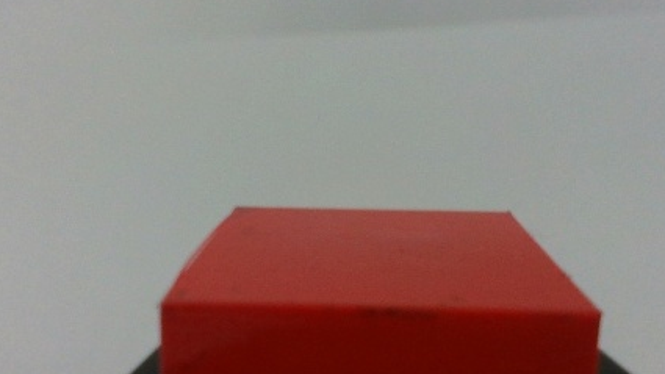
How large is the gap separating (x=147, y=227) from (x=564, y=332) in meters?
0.15

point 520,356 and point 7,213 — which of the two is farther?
point 7,213

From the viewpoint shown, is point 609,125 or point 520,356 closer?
point 520,356

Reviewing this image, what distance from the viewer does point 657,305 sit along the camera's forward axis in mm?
225

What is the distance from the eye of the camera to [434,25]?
21.3 cm

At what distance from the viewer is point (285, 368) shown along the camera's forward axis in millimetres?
88

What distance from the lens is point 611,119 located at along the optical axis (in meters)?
0.22

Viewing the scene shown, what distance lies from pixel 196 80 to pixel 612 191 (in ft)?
0.43

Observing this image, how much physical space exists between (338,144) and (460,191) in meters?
0.04

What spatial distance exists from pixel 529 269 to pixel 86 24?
153mm

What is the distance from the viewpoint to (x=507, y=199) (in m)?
0.22

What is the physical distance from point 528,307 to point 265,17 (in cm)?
13.8

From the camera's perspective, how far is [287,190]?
219 millimetres

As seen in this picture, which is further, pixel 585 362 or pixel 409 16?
pixel 409 16

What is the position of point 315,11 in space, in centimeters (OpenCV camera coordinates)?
(-0.5, -5.2, 21.2)

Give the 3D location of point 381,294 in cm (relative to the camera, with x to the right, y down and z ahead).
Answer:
(0.6, 1.4, 9.2)

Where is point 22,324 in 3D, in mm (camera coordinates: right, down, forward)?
(-96, 43, 221)

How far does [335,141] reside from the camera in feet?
0.71

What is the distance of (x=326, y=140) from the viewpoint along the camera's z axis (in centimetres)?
21.7

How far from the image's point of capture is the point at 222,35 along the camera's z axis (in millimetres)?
212

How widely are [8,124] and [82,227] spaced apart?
1.45 inches
